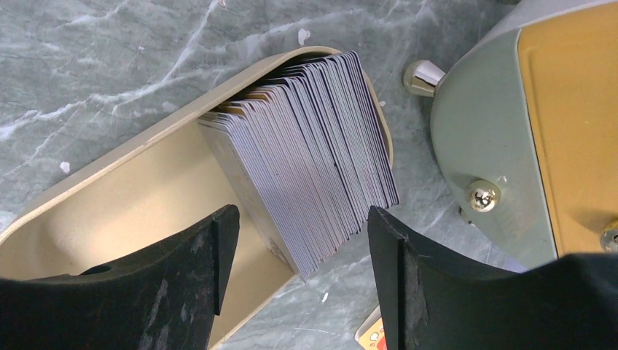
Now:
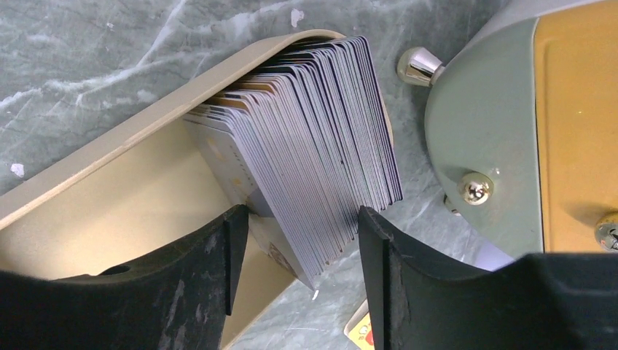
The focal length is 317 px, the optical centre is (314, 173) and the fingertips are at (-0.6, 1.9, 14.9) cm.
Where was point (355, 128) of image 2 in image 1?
[346, 130]
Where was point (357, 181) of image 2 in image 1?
[350, 183]
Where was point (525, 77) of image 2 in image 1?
[515, 85]
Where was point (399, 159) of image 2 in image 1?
[408, 167]
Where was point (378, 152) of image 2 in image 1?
[372, 155]
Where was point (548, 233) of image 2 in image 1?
[559, 241]
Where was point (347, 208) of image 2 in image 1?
[341, 207]
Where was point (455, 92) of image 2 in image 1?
[455, 101]
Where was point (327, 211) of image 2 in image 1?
[320, 210]
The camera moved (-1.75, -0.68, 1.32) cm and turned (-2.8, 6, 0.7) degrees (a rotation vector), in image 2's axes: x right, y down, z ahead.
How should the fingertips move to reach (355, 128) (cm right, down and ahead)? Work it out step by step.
Match in image 1: (346, 130)
Lens distortion: small
Corrected for the turn = (346, 130) rotated by (2.8, -6, -0.7) degrees = (312, 114)
Shift in x = 312 - 355 = -43 px
Pixels from centre = 312 - 314 = -2 px
Depth = (focal length * move right - pixels from centre * move ahead) / shift = (317 * (-1.75) - (-2) * 1.32) / (-43) = (-554.75 - (-2.64)) / (-43) = -552.11 / (-43) = 12.8 cm
Right of the camera = (x - centre x) * depth / focal length = (355 - 314) * 12.8 / 317 = 1.7 cm
Down from the camera = (y - centre y) * depth / focal length = (128 - 173) * 12.8 / 317 = -1.8 cm
Offset = (right, down, depth) - fingertips = (1.7, -1.8, 12.8) - (-0.6, 1.9, 14.9) = (2.3, -3.7, -2.1) cm
Is that point where the fingertips would close? no
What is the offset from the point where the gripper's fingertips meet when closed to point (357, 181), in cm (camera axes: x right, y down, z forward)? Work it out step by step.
Match in image 1: (350, 183)
Lens distortion: small
Corrected for the turn = (350, 183) rotated by (2.8, -6, -0.7) degrees = (317, 167)
Shift in x = 317 - 357 = -40 px
Pixels from centre = 317 - 314 = 3 px
Depth = (focal length * move right - pixels from centre * move ahead) / shift = (317 * (-1.75) - 3 * 1.32) / (-40) = (-554.75 - 3.96) / (-40) = -558.71 / (-40) = 14.0 cm
Right of the camera = (x - centre x) * depth / focal length = (357 - 314) * 14.0 / 317 = 1.9 cm
Down from the camera = (y - centre y) * depth / focal length = (181 - 173) * 14.0 / 317 = 0.4 cm
Offset = (right, down, depth) - fingertips = (1.9, 0.4, 14.0) - (-0.6, 1.9, 14.9) = (2.5, -1.5, -0.9) cm
Is that point where the fingertips would close? maybe
